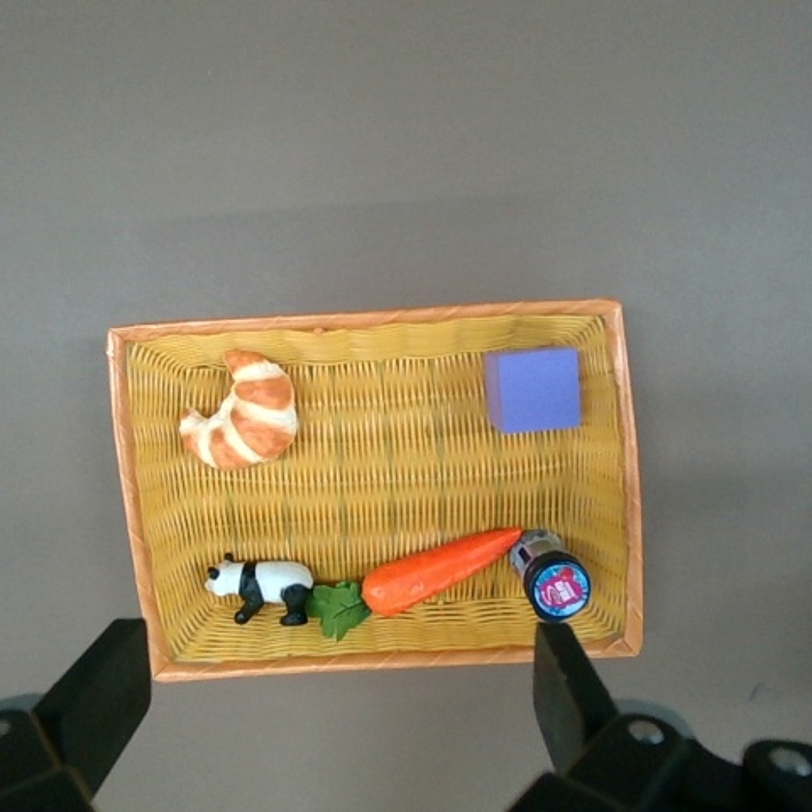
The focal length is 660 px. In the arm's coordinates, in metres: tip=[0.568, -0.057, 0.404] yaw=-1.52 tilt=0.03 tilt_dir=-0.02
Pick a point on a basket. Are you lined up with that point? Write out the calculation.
Basket: at (398, 466)
Spot straight below the gripper: (370, 459)
Error right in the picture ~ 0.024 m
Error up in the picture ~ -0.006 m
Picture right, in the arm's axes = (cos(yaw), sin(yaw)) = (cos(-1.52), sin(-1.52)) = (0.051, -0.999)
Picture up, in the arm's axes = (-sin(yaw), cos(yaw)) = (0.999, 0.051)
Move = error right * picture right + error up * picture up = 0.024 * (0.051, -0.999) + (-0.006) * (0.999, 0.051) = (-0.005, -0.024) m
Target = tip + move = (0.568, -0.057) + (-0.005, -0.024) = (0.563, -0.081) m
Distance to move = sqrt((-0.005)**2 + (-0.024)**2) = 0.025 m
Lined up (within 0.02 m)? 0.025 >= 0.02, so no
